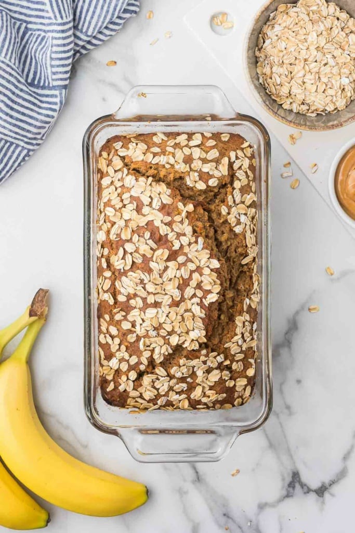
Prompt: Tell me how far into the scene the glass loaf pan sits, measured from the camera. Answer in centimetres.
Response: 53.8

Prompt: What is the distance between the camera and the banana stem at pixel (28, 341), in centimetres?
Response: 57.2

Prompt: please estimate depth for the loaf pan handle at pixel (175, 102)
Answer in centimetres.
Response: 54.2

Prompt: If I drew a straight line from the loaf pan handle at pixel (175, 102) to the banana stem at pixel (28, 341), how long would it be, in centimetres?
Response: 21.0

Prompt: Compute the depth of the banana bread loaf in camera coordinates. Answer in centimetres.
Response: 50.1

